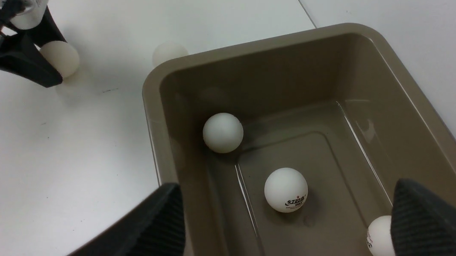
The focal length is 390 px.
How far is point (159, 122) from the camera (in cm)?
30.5
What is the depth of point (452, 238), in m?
0.08
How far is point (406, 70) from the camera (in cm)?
33.6
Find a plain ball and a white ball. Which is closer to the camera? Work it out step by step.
Plain ball: pixel (58, 51), depth ≈ 40.0 cm
White ball: pixel (286, 187), depth ≈ 33.1 cm
Comparison: 33.1 < 40.0
Closer: white ball
